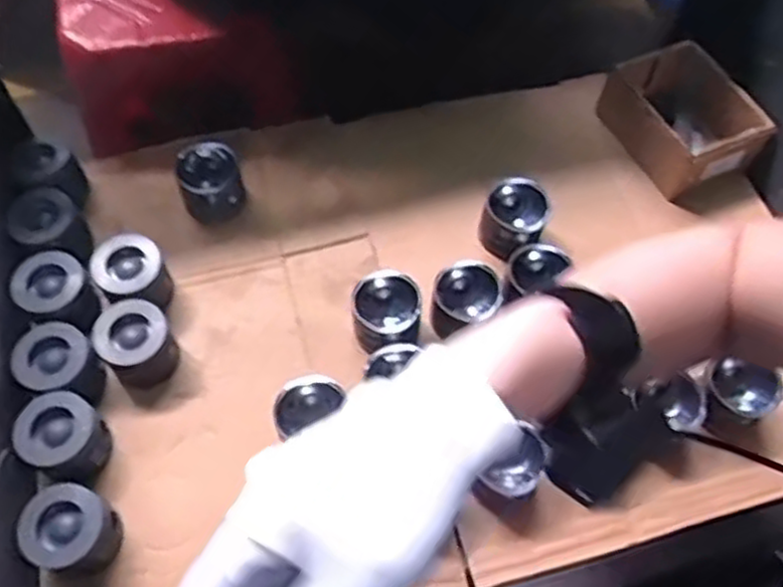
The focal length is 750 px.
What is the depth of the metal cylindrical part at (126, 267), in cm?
96.0
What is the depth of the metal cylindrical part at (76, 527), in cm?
80.6
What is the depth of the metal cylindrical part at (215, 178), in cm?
104.9
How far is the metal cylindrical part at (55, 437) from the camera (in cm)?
85.5
